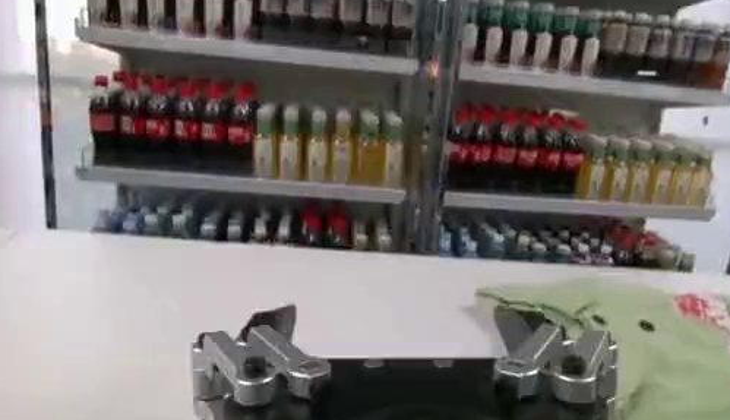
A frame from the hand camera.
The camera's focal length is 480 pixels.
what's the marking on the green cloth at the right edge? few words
red and white patch
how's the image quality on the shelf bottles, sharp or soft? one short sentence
The bottles look soft and a bit blurry, so the label text isn't readable.
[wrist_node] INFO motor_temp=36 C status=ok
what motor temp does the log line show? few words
36 C
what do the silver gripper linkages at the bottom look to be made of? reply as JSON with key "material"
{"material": "metal"}
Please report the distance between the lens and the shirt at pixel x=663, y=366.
It's about 1.3 feet away.
